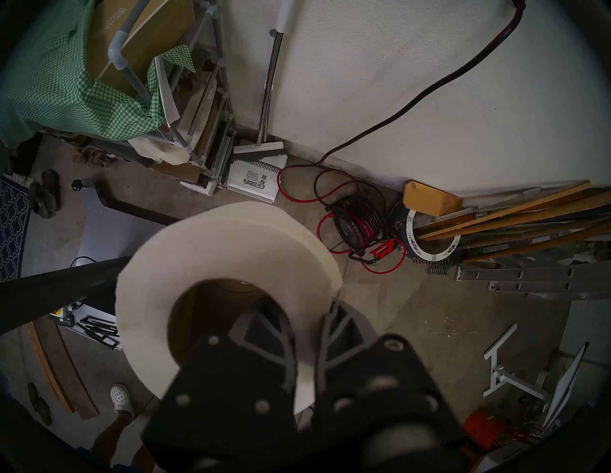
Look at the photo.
the depth at the point at <130, 416>?
A. 1.055 m B. 0.656 m C. 1.696 m
Answer: A
depth check: the point at <350, 227> vs the point at <474, 356>, which is farther
A. the point at <350, 227> B. the point at <474, 356>
Answer: B
Which has the larger depth value, the point at <455, 227> or the point at <220, 193>?
A. the point at <455, 227> B. the point at <220, 193>
Answer: B
Camera-to-point at <105, 276> range?
A. 0.841 m B. 0.472 m
Answer: A
Where along the depth axis is the point at <341, 96>, counting from the camera?
A. 0.306 m B. 0.668 m
Answer: B
How far is it from the point at <105, 276> over to the point at <130, 416>?
A. 4.705 m B. 1.610 m C. 0.942 m D. 2.752 m
Answer: C
